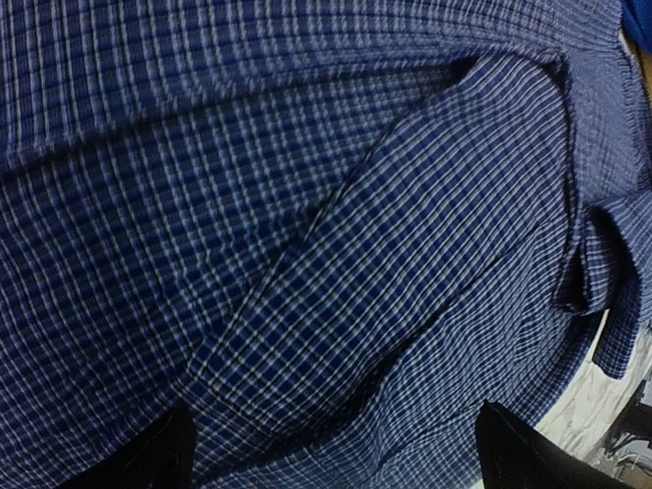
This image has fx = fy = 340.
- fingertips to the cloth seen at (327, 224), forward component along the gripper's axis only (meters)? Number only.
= 0.046
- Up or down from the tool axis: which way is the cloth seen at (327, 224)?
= up
